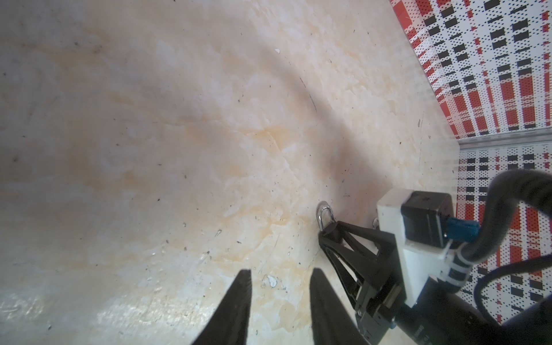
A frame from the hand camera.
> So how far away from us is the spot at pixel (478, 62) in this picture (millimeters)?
526 mm.
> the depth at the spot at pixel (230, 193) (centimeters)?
19.1 cm.
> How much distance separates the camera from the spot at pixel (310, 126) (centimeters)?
26.1 cm.
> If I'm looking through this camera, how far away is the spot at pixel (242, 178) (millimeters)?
198 mm.
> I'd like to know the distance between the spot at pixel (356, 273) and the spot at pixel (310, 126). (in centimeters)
17.2 cm.
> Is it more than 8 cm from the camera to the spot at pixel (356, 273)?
Yes.
